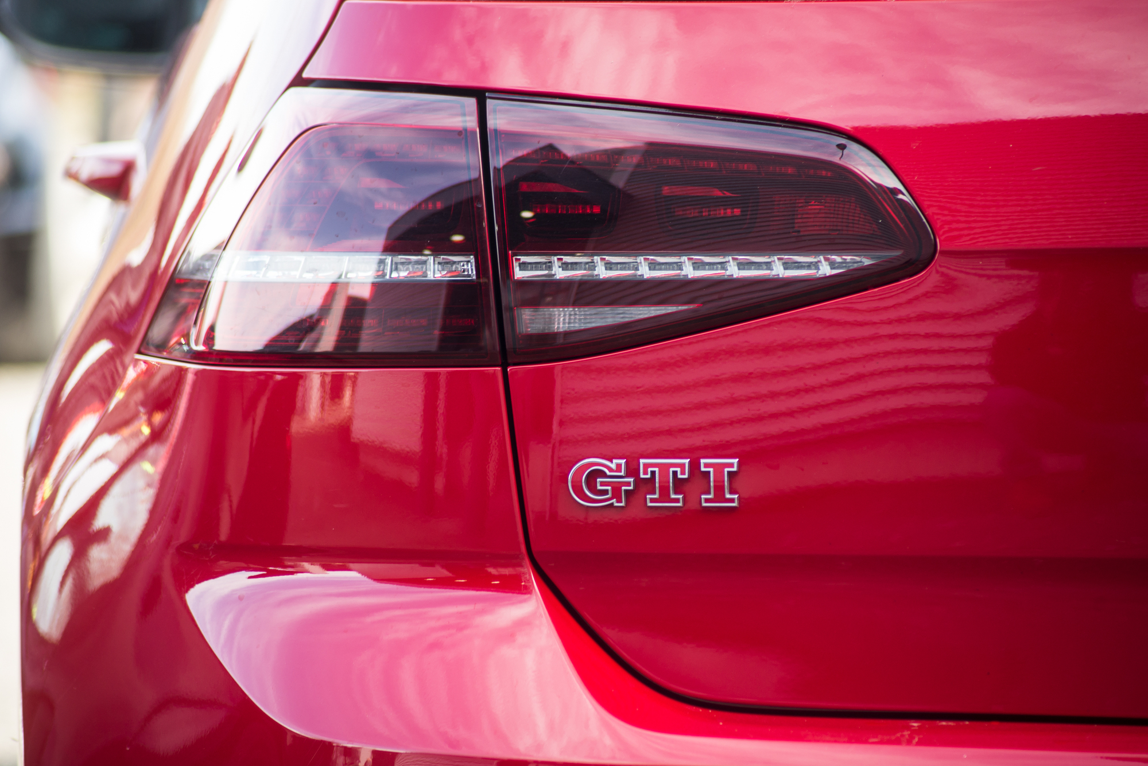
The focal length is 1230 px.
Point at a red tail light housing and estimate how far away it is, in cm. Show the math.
Pixel: (560, 237)
Edge pixels: (175, 266), (916, 209)
Size in pixels = √((916 − 175)² + (266 − 209)²) = 743 px
True size ≈ 47.7 cm
Distance = focal length × true size ÷ size in pixels = 1230 × 47.7 ÷ 743 = 79.0 cm
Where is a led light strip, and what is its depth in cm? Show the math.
Pixel: (686, 265)
Edge pixels: (514, 268), (896, 255)
Size in pixels = √((896 − 514)² + (268 − 255)²) = 382 px
True size ≈ 24.5 cm
Distance = focal length × true size ÷ size in pixels = 1230 × 24.5 ÷ 382 = 78.9 cm
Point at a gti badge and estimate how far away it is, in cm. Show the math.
Pixel: (661, 474)
Edge pixels: (567, 481), (728, 481)
Size in pixels = 728 − 567 = 161 px
True size ≈ 10.3 cm
Distance = focal length × true size ÷ size in pixels = 1230 × 10.3 ÷ 161 = 78.7 cm
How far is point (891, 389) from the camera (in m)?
0.771
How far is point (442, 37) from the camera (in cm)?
79.2
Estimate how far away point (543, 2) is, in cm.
79.7
